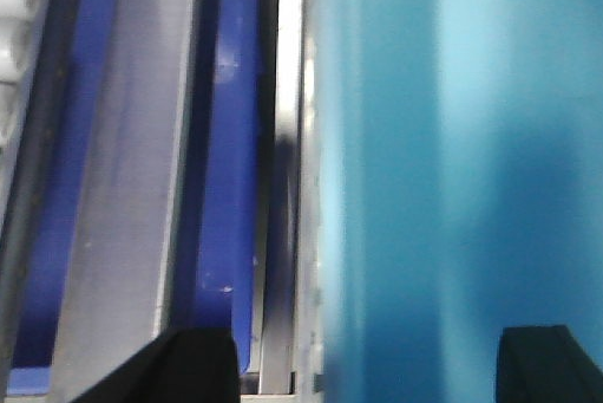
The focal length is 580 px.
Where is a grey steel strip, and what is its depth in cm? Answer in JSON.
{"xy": [113, 311], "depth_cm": 21.0}
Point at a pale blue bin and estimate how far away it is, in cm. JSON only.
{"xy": [536, 102], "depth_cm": 22.9}
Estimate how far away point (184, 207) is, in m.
0.230
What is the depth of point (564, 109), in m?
0.229
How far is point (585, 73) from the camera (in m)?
0.232
